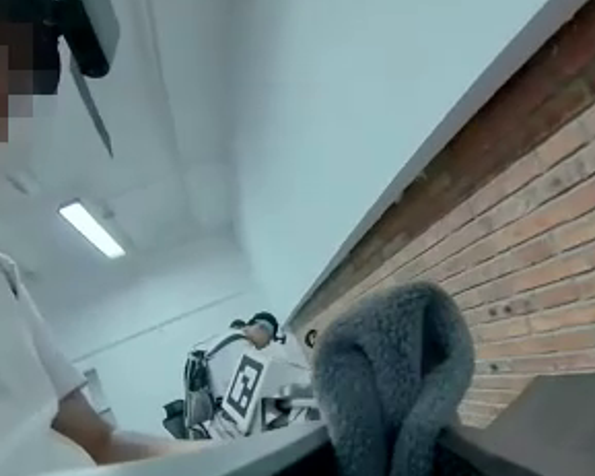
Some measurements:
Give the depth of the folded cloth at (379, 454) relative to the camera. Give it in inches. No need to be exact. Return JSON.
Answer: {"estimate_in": 3}
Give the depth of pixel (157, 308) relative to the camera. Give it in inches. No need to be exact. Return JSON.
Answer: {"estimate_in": 160}
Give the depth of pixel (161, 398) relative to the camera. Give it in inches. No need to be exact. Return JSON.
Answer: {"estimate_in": 144}
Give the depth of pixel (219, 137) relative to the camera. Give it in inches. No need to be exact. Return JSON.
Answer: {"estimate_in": 114}
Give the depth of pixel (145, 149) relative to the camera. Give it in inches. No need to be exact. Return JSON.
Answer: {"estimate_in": 107}
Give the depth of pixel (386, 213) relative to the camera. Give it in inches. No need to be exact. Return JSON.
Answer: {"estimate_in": 46}
